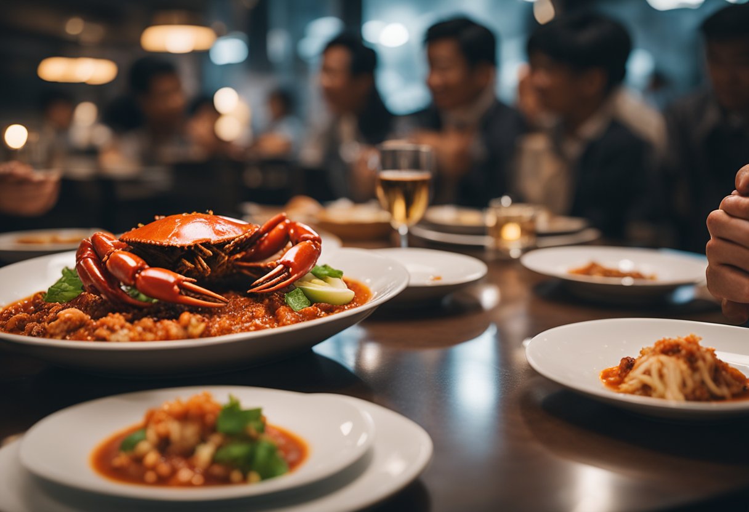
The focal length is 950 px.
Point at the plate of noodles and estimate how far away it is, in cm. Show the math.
Pixel: (618, 270)
Edge pixels: (523, 266), (703, 275)
Size in the image = √((703 - 523)² + (275 - 266)²) = 180 px
Physical size ≈ 23.0 cm
Distance from the camera = focal length · physical size / size in the image = 950 · 23.0 / 180 = 121.4 cm
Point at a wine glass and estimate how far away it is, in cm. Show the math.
Pixel: (404, 183)
Edge pixels: (403, 246), (404, 141)
Size in the image = √((404 - 403)² + (246 - 141)²) = 105 px
Physical size ≈ 14.2 cm
Distance from the camera = focal length · physical size / size in the image = 950 · 14.2 / 105 = 128.5 cm
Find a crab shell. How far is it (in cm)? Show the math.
Pixel: (189, 230)
Edge pixels: (120, 237), (259, 227)
Size in the image = √((259 - 120)² + (237 - 227)²) = 139 px
Physical size ≈ 13.5 cm
Distance from the camera = focal length · physical size / size in the image = 950 · 13.5 / 139 = 92.3 cm
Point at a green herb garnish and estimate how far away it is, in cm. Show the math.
Pixel: (252, 458)
Edge pixels: (215, 450), (287, 464)
Size in the image = √((287 - 215)² + (464 - 450)²) = 73 px
Physical size ≈ 5.0 cm
Distance from the camera = focal length · physical size / size in the image = 950 · 5.0 / 73 = 65.1 cm
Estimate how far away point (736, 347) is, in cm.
86.0
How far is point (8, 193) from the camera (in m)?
1.540
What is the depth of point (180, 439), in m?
0.667
